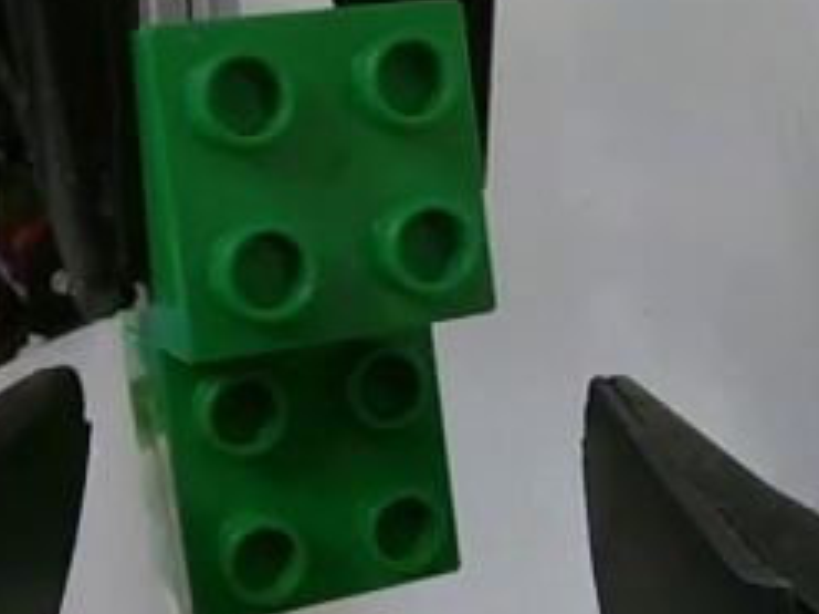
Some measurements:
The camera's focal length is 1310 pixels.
is the long dark green lego near x=310, y=151 thinner than 0.7 inches across
Return JSON.
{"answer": false}
What's the z-distance of the long dark green lego near x=310, y=151 from the camera? Give it in inches. Return JSON.
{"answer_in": 4.8}
